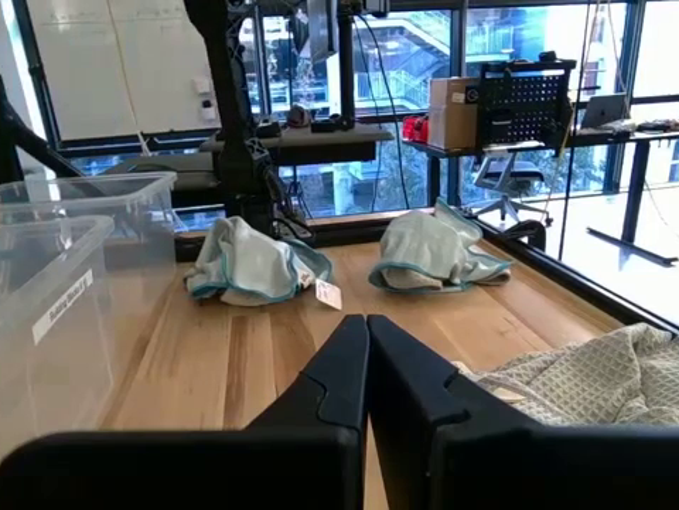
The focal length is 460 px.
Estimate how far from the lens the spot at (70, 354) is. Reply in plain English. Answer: The distance from the camera to the spot at (70, 354) is 32.5 cm.
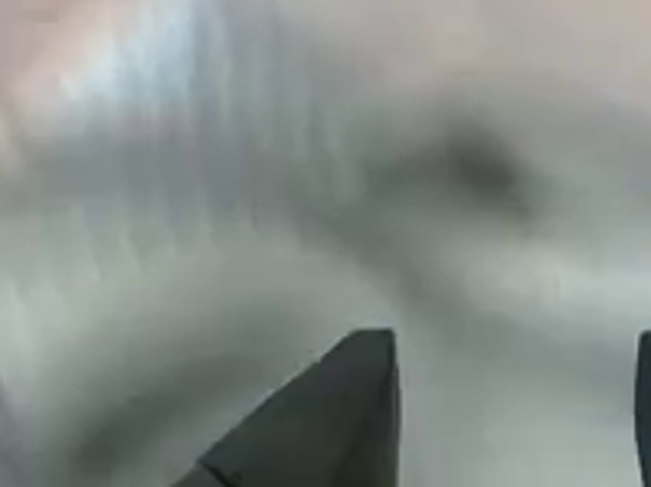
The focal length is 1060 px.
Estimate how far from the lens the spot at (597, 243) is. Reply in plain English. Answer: The distance from the camera to the spot at (597, 243) is 29.9 cm.
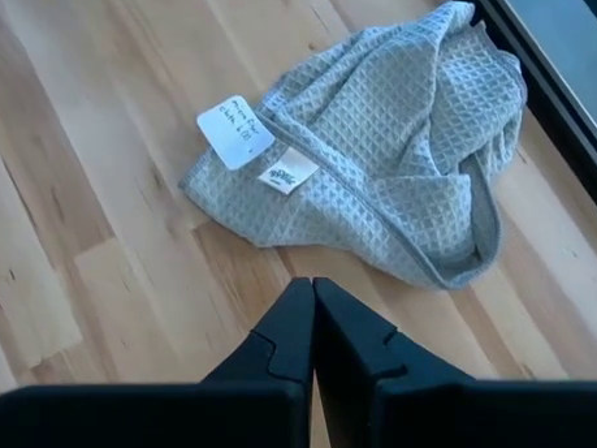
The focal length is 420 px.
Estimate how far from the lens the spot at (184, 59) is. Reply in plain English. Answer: The distance from the camera to the spot at (184, 59) is 30.5 cm.
